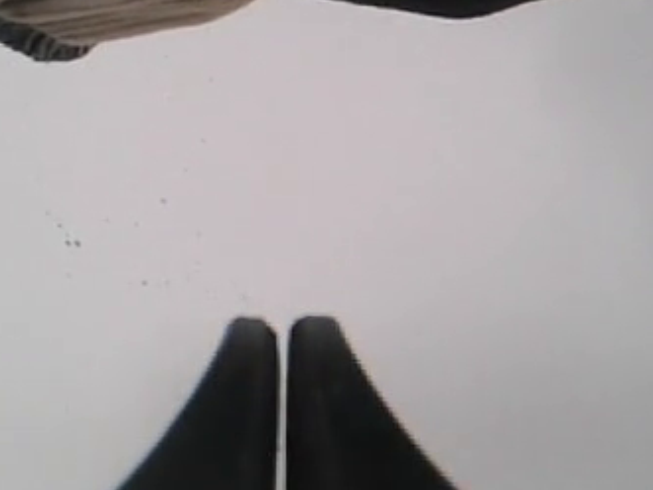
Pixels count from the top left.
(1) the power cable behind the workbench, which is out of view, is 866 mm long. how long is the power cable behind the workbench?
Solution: 866 mm
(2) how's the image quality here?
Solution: it's fairly soft and low-res, with even but slightly dull lighting.
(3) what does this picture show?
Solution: two dark gripper fingers over a plain, pale surface with a few dark specks, with a tan and brown ribbed-looking item and something black partly in view along the top edge.
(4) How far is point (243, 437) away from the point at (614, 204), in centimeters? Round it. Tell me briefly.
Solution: About 61 cm apart.
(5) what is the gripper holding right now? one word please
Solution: nothing
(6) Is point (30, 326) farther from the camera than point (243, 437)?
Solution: Yes
